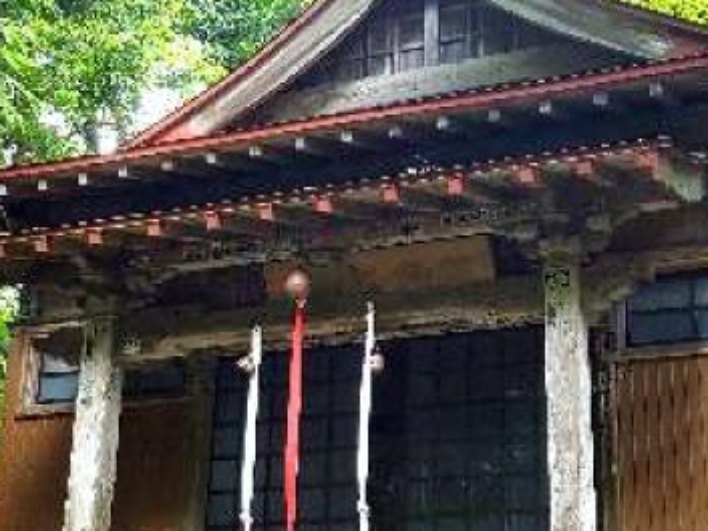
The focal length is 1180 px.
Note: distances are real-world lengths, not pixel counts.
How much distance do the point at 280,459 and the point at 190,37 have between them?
610 inches

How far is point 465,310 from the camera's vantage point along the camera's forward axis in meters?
7.91

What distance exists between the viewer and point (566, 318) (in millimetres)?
7353

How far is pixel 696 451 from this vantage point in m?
7.75

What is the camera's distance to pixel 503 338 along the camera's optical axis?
9.42 m

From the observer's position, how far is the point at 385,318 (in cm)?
810

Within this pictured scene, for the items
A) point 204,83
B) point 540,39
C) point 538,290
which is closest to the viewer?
point 538,290

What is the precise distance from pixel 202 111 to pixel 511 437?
160 inches

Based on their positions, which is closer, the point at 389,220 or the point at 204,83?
the point at 389,220

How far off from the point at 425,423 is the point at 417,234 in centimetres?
214

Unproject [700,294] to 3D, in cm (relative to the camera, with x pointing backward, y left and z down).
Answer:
(-812, -243, 20)

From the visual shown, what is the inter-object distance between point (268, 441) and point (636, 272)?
3.63m

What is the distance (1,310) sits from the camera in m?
17.6

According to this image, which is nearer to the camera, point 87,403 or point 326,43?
point 87,403

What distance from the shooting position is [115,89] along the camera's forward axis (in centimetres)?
1723

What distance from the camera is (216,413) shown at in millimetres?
9978

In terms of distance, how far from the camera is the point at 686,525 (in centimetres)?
765

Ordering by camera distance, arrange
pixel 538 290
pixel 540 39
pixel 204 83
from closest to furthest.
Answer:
pixel 538 290 < pixel 540 39 < pixel 204 83

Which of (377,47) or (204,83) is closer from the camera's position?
(377,47)

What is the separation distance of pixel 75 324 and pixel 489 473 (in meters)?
3.34

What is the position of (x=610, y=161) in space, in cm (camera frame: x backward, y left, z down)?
(-687, -150, -61)

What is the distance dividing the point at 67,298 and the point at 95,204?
879 millimetres

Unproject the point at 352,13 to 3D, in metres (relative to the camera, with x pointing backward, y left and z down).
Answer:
(-10.36, 0.00, -2.19)
